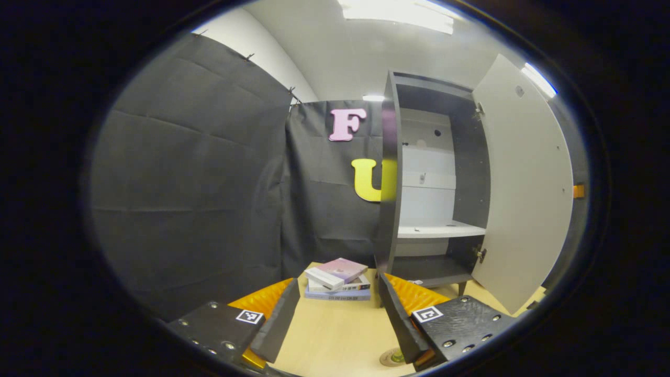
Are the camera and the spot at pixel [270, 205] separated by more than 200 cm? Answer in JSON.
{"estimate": false}

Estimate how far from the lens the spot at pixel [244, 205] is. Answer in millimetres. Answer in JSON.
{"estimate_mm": 821}

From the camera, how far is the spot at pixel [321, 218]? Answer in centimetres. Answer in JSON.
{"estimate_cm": 103.4}

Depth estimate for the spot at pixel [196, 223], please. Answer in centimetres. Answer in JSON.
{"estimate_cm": 53.5}

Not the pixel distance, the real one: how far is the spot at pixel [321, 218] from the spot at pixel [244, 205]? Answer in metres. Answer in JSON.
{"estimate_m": 0.476}

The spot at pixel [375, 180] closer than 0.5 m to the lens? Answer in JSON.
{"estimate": false}

